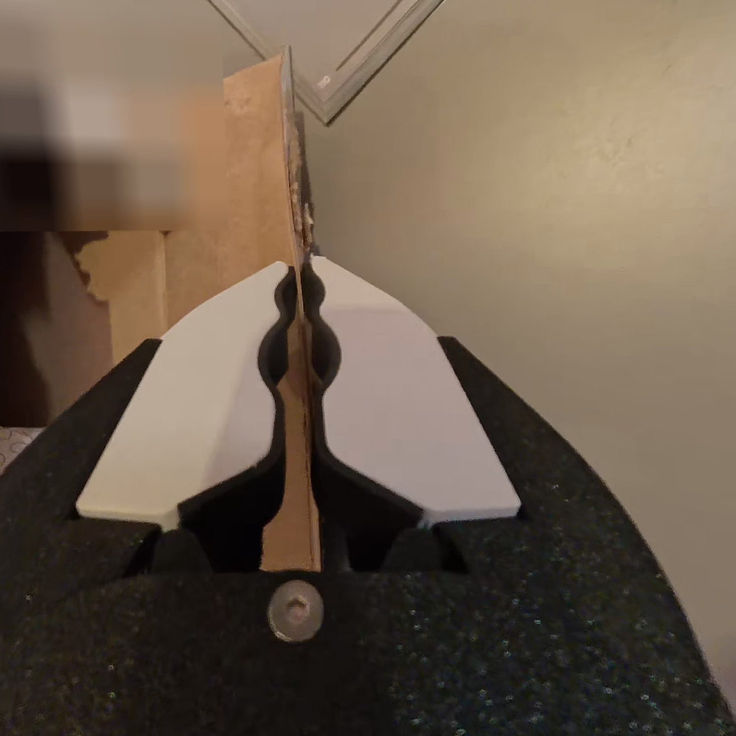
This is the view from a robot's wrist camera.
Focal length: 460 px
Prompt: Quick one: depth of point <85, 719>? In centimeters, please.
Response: Approximately 4.4cm.

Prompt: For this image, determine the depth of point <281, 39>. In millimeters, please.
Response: I'd say 153mm.

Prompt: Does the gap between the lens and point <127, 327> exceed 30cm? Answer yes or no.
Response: no

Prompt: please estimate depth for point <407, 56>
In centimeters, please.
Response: Its depth is about 14.7cm.

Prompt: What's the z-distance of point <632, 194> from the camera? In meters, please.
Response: Close to 0.144m.

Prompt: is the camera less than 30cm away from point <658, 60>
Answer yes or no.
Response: yes

